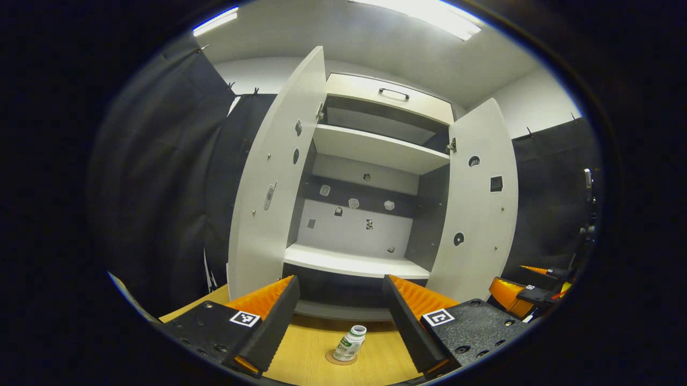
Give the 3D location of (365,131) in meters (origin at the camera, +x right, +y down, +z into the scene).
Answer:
(0.113, -0.346, 0.770)

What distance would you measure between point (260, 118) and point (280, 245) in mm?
1014

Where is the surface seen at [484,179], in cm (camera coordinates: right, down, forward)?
(36.5, -4.2, 32.6)

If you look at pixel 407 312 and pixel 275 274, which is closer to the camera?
pixel 407 312

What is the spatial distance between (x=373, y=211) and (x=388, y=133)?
0.419m

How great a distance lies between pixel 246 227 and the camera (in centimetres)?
21.2

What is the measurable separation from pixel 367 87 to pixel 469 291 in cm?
79.8

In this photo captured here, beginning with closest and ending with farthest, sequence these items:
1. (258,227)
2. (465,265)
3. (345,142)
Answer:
1. (258,227)
2. (465,265)
3. (345,142)

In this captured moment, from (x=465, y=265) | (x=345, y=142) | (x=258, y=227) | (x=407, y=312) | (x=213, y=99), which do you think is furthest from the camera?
(x=213, y=99)

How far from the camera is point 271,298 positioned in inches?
3.76

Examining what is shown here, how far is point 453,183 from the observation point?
18.43 inches

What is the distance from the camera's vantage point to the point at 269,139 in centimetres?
23.3

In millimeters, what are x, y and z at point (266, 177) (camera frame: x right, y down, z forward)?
(-122, -31, 255)

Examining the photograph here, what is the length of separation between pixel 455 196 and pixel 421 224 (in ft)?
0.776

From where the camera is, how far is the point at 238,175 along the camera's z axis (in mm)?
880

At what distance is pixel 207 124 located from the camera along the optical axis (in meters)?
0.720

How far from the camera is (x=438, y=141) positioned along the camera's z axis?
59.3 cm

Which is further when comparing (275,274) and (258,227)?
(275,274)

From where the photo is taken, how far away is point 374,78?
0.539 meters

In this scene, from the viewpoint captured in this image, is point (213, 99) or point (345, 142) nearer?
point (345, 142)

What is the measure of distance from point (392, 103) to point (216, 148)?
3.371 ft

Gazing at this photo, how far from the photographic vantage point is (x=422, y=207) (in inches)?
26.09

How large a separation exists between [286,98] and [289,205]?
0.280 m
